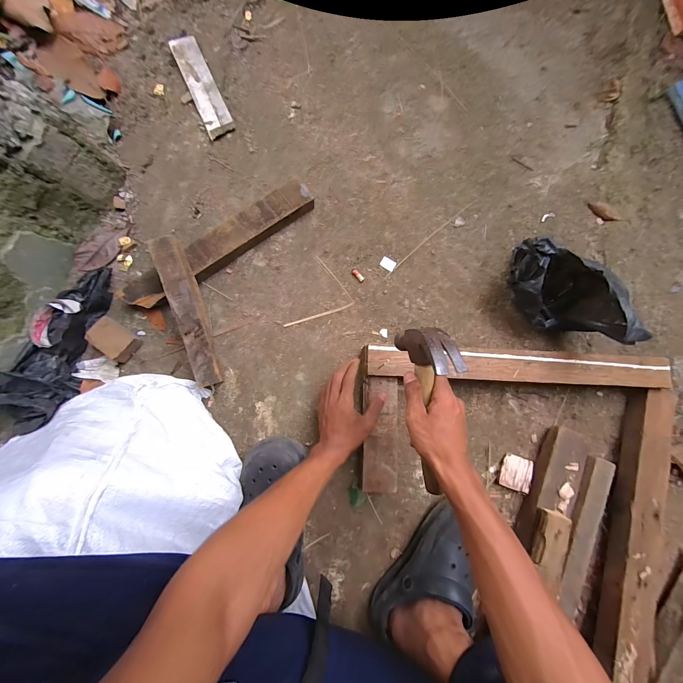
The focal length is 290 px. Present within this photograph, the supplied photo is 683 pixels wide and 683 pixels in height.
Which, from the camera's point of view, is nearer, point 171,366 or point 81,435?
point 81,435

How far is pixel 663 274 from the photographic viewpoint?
0.62 metres

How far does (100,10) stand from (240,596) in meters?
1.06

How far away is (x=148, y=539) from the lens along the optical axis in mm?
389

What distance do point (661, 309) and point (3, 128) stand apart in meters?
1.18

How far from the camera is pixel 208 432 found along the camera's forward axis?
1.647 ft

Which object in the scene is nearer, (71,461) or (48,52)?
(71,461)

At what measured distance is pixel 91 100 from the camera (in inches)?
23.58

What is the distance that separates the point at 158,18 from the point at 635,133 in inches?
41.89

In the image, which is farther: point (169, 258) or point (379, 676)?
point (169, 258)

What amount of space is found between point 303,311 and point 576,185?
642 millimetres

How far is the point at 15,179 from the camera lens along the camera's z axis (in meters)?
0.45

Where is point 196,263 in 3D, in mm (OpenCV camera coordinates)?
(-269, -144, 549)

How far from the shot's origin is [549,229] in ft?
2.04

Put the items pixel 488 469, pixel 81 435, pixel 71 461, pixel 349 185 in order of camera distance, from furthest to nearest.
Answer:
pixel 349 185 → pixel 488 469 → pixel 81 435 → pixel 71 461

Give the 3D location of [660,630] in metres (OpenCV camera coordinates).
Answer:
(0.561, 0.508, 0.519)

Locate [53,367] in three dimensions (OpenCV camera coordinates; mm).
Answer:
(-515, 47, 528)

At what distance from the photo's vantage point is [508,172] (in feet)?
2.12

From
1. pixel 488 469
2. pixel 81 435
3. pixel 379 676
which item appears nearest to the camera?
pixel 379 676

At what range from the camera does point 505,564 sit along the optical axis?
0.907 feet

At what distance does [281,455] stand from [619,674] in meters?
0.64

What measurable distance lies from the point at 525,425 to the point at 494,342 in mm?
174

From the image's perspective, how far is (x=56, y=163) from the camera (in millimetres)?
481
